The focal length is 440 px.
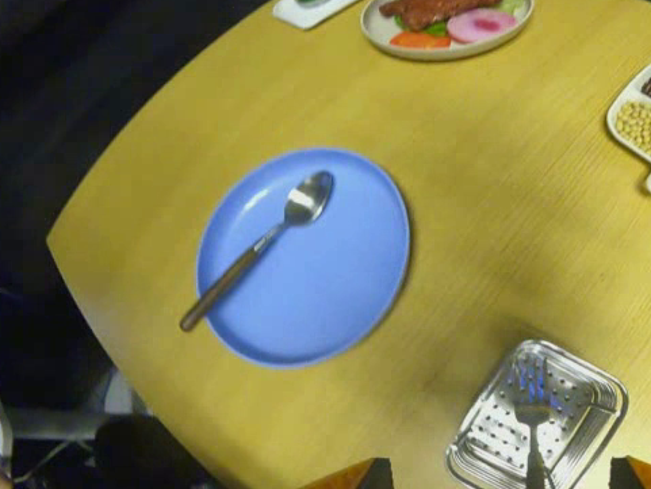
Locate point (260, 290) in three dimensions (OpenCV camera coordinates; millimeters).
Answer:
(-59, 44, 391)

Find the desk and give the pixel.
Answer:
(554,229)

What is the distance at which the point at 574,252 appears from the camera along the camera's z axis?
30.3 centimetres

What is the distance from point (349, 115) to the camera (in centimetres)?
44.1

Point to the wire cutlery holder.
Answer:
(581, 419)

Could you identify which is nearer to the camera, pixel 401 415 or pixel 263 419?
pixel 401 415

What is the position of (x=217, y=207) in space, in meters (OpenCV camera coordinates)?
(-0.108, -0.041, 0.423)

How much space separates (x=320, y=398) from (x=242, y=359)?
0.08 metres

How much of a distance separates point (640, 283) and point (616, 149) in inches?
5.68

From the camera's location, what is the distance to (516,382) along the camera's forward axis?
27.4 cm

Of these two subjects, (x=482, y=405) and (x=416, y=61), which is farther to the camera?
(x=416, y=61)

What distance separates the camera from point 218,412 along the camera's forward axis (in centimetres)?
36.6

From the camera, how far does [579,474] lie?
0.763 feet

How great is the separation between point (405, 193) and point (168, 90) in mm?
444

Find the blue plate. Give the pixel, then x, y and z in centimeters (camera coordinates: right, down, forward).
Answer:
(302, 255), at (-2.0, 1.0, 38.9)

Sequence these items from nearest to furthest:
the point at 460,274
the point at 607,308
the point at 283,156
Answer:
1. the point at 607,308
2. the point at 460,274
3. the point at 283,156

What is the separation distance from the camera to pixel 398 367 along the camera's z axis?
12.58 inches

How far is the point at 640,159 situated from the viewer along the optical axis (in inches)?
12.15

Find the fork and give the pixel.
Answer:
(535, 486)

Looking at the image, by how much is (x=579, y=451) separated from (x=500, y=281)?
16.1 centimetres

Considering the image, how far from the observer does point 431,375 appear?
0.31 m
